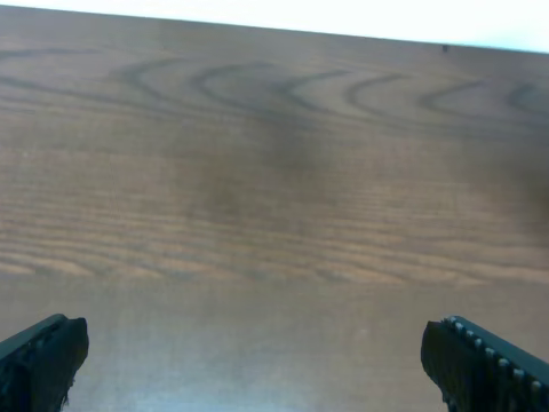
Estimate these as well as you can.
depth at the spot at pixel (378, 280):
0.425 m
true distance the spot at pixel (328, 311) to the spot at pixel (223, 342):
0.117 m
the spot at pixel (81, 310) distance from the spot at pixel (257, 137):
0.277 m
